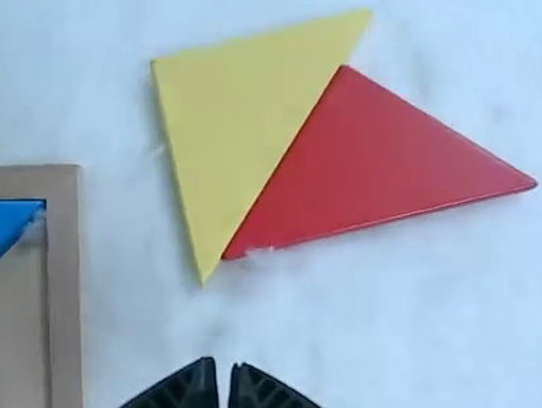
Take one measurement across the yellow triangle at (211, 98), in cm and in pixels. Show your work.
True size ≈ 4.9 cm
Endpoints: (153, 62), (287, 147)
Apparent size = √((287 − 153)² + (147 − 62)²) = 159 px
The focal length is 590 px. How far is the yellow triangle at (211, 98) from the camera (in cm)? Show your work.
Depth = focal length × true size ÷ apparent size = 590 × 4.9 ÷ 159 = 18.2 cm
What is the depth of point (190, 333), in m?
0.18
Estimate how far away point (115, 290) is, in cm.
18.6
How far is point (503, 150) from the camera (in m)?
0.19
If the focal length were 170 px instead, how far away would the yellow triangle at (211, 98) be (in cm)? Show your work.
Depth = focal length × true size ÷ apparent size = 170 × 4.9 ÷ 159 = 5.2 cm
